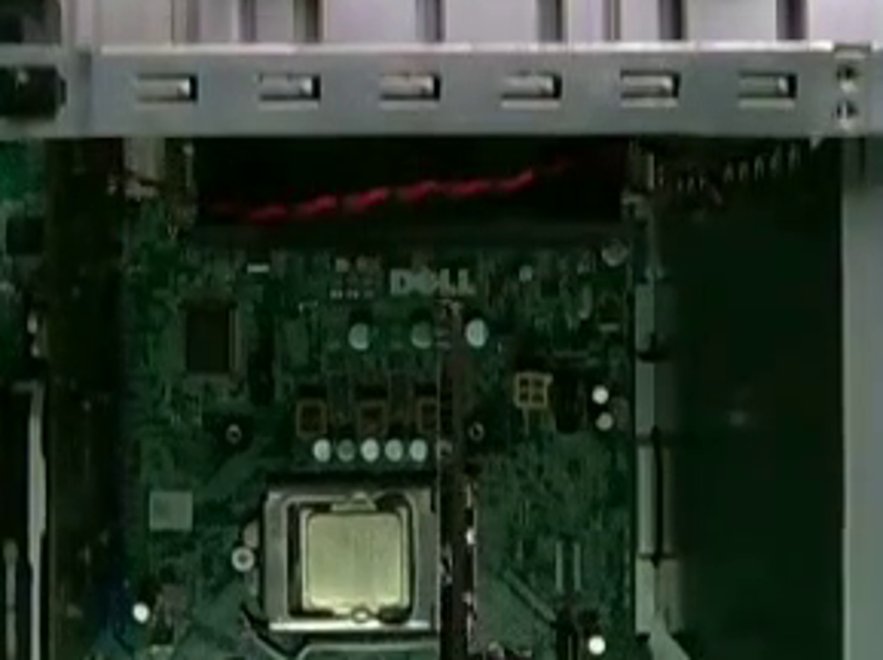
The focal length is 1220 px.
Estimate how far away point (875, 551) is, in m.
0.237
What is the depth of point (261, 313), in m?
0.376
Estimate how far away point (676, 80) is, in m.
0.222
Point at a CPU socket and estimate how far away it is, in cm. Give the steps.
Position in the image: (346, 554)
Opposite edges: (351, 487), (351, 634)
Apparent size = 634 - 487 = 147 px
True size: about 4.5 cm
Distance from the camera = focal length * true size / apparent size = 1220 * 4.5 / 147 = 37.3 cm
